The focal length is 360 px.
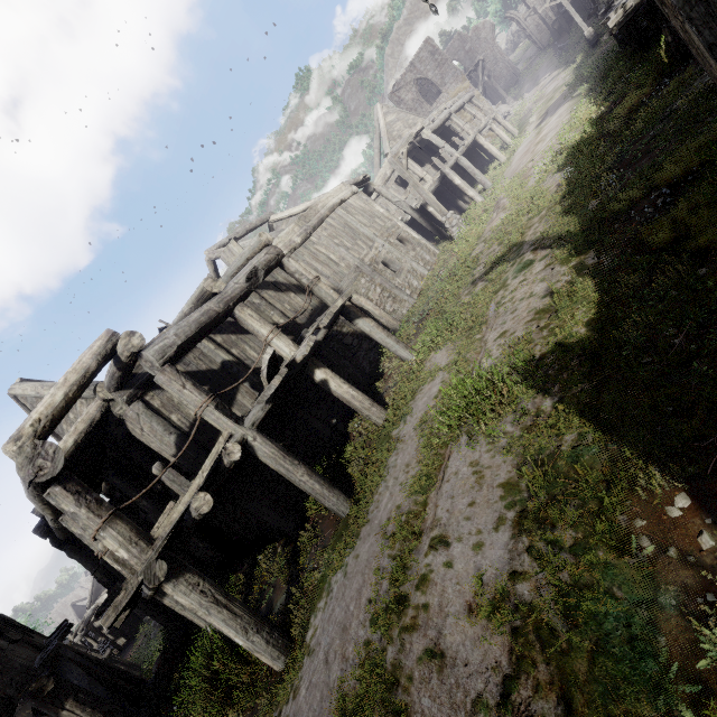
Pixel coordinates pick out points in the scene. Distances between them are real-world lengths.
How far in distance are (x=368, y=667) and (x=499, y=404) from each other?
328 centimetres

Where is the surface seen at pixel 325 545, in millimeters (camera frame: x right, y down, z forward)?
(-637, 3595, 6910)

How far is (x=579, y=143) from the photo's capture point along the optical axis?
10.7m

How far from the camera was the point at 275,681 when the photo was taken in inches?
211

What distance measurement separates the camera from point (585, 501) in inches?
126

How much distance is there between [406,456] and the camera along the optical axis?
6.24 meters

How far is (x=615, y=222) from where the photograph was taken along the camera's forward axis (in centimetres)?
630

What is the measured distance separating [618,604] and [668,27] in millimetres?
12971

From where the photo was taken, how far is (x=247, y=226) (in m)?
19.1

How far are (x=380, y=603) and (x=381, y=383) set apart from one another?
6.60 meters

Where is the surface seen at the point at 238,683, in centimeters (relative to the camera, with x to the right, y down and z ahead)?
(-198, 534, 588)

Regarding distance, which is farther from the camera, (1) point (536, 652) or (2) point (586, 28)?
(2) point (586, 28)

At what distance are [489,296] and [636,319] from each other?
394cm

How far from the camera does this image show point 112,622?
4.68 m

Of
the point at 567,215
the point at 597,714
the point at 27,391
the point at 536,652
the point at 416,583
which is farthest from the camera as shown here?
the point at 27,391

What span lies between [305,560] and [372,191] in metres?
17.8

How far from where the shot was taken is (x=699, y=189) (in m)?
4.97

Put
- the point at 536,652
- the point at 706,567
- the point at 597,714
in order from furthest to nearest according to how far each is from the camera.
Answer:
the point at 536,652 > the point at 706,567 > the point at 597,714

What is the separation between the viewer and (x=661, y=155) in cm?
641

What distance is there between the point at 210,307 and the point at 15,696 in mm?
7435

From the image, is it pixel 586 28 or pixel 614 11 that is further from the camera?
pixel 586 28

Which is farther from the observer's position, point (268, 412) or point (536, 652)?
point (268, 412)

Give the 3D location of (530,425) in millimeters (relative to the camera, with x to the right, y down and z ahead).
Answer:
(2059, 798, 4293)
